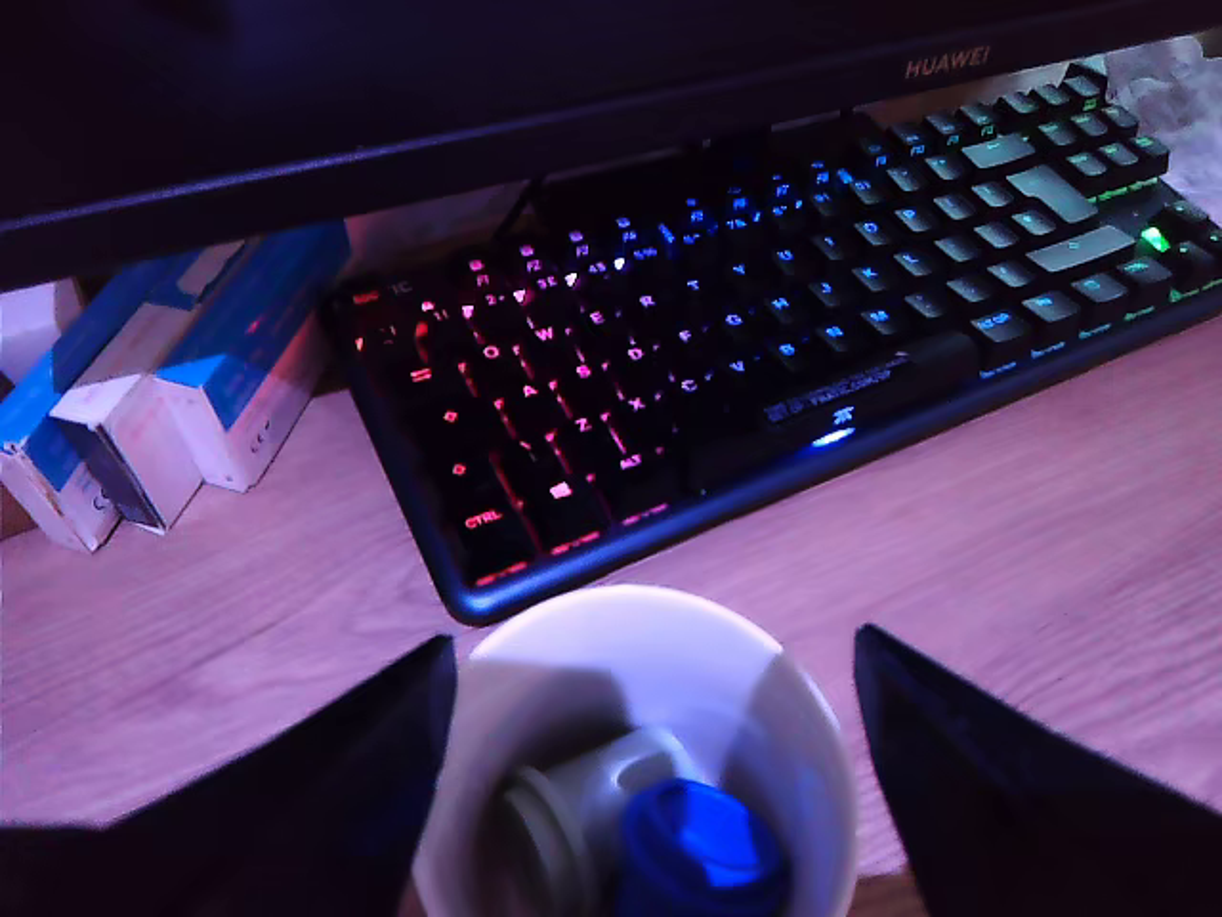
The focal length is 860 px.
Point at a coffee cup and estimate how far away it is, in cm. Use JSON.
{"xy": [802, 736], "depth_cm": 17.3}
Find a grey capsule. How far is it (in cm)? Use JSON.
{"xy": [566, 801], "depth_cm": 19.5}
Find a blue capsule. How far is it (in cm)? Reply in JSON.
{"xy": [695, 849], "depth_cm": 18.3}
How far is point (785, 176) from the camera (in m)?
0.34
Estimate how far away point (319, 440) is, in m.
0.31
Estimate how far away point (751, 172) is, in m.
0.34
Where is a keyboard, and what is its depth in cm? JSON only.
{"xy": [802, 325], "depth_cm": 29.4}
